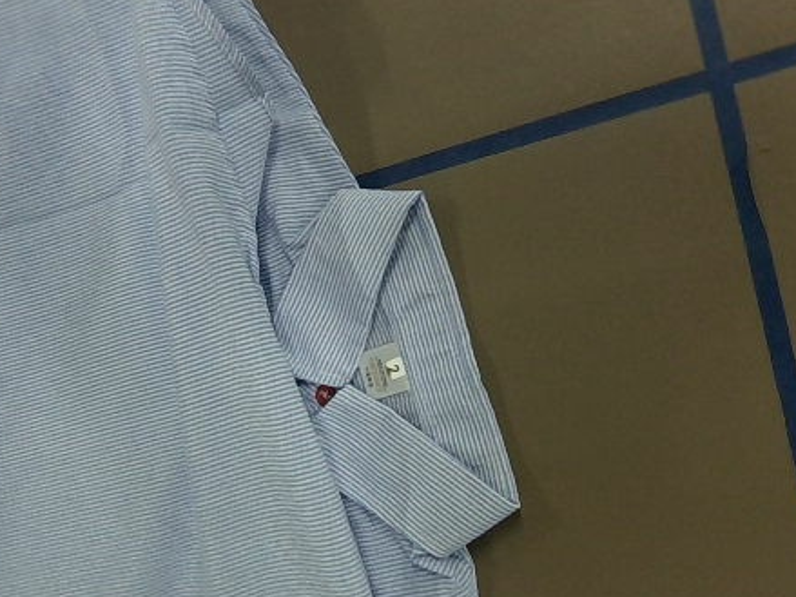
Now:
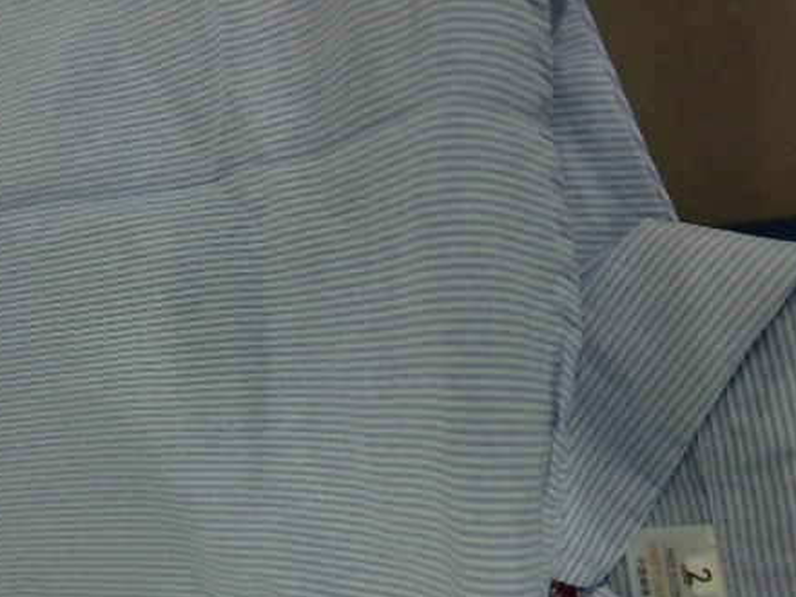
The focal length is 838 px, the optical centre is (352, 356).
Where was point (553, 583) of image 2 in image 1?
[321, 386]
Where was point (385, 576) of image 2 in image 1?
[228, 390]
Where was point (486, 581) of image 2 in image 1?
[272, 372]
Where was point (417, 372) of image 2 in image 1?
[229, 277]
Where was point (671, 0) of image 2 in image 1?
[341, 77]
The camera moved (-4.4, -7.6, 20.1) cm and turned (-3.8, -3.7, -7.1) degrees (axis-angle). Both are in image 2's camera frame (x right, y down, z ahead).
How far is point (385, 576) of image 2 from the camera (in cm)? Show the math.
Match in image 1: (228, 390)
Lens distortion: small
Corrected for the turn = (228, 390) rotated by (3.8, 3.7, 7.1) degrees = (283, 322)
Shift in y = 322 - 576 = -254 px
Pixels from centre = 322 - 356 = -34 px
Depth = (focal length * move down - pixels from centre * move ahead) / shift = (838 * (-7.6) - (-34) * 20.1) / (-254) = (-6368.8 - (-683.4)) / (-254) = -5685.4 / (-254) = 22.4 cm
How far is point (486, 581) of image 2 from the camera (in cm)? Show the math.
Match in image 1: (272, 372)
Lens distortion: small
Corrected for the turn = (272, 372) rotated by (3.8, 3.7, 7.1) degrees = (328, 310)
Shift in y = 310 - 581 = -271 px
Pixels from centre = 310 - 356 = -46 px
Depth = (focal length * move down - pixels from centre * move ahead) / shift = (838 * (-7.6) - (-46) * 20.1) / (-271) = (-6368.8 - (-924.6)) / (-271) = -5444.2 / (-271) = 20.1 cm
